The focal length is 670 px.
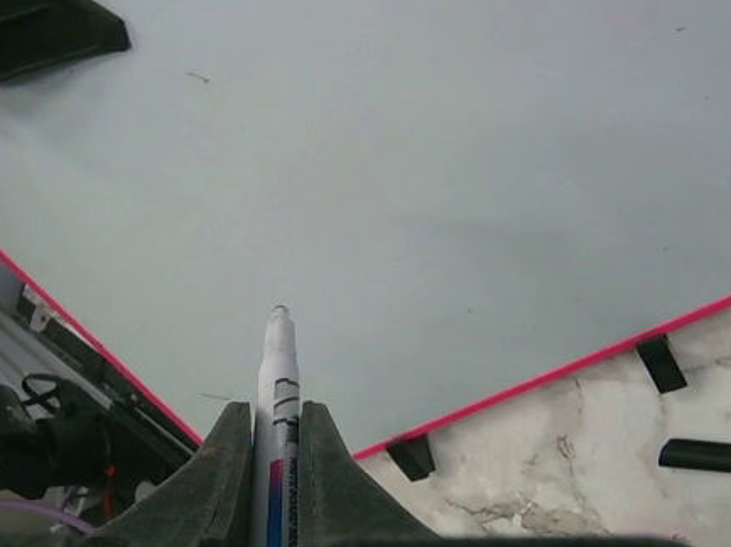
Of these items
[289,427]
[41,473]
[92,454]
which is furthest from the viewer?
[92,454]

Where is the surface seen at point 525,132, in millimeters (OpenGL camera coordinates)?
(69, 60, -299)

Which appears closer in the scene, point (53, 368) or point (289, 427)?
point (289, 427)

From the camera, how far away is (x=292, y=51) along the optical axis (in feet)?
0.96

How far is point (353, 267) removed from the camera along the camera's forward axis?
1.127ft

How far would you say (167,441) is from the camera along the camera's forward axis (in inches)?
22.66

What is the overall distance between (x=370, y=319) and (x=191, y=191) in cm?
11.5

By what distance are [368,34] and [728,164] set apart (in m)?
0.16

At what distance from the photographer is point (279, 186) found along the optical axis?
0.33 m

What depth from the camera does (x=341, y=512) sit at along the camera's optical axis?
83mm

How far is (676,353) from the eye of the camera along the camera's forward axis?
1.131ft

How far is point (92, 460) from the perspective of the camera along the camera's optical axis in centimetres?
56.5

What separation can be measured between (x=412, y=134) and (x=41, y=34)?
17.3 centimetres

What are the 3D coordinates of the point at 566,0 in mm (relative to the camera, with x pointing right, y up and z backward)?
(77, 104, -270)

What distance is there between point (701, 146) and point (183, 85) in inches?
8.93

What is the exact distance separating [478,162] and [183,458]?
384 mm

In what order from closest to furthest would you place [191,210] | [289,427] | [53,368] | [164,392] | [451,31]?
[289,427] < [451,31] < [191,210] < [164,392] < [53,368]

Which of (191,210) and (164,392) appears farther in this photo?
(164,392)

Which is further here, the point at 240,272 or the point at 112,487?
the point at 112,487

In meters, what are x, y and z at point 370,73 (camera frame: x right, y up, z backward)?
(0.001, 0.086, -0.294)

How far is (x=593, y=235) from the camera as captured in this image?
314mm

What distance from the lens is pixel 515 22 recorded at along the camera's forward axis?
27.7 centimetres

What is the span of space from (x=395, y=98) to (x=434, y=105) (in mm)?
17
